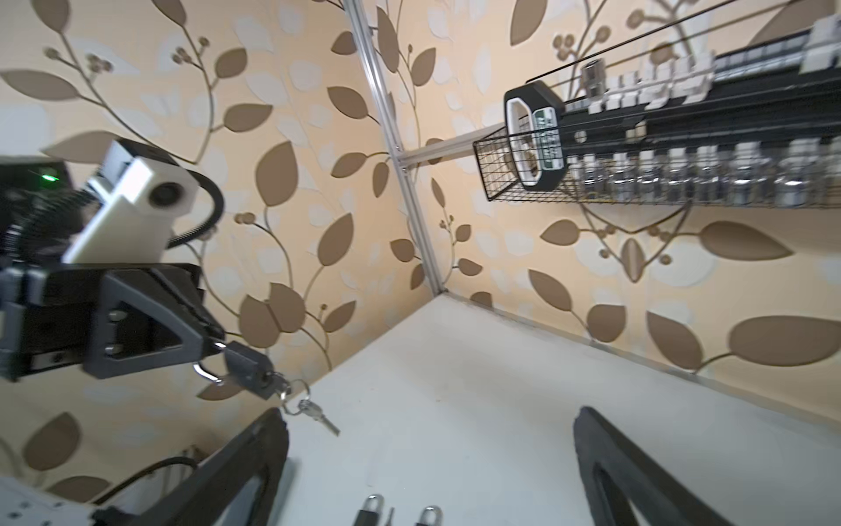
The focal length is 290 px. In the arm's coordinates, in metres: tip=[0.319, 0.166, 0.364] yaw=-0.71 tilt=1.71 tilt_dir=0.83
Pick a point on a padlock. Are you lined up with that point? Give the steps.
Padlock: pixel (245, 366)
Spot straight below the gripper: below the picture
Offset right in the picture: about -0.117 m
Offset up in the picture: about 0.076 m
Picture right, in the arm's axes = (cos(yaw), sin(yaw)) = (cos(-0.71), sin(-0.71)) = (0.758, -0.652)
Picture up, in the arm's axes = (-sin(yaw), cos(yaw)) = (0.652, 0.758)
Move = offset right * picture right + offset up * picture up = -0.117 * (0.758, -0.652) + 0.076 * (0.652, 0.758) = (-0.039, 0.134) m
Goal = tip + move = (0.319, 0.166) + (-0.039, 0.134) = (0.280, 0.300) m
Distance to move = sqrt((-0.039)^2 + 0.134^2) = 0.140 m
Lined up (within 0.02 m)? 0.140 >= 0.02, so no
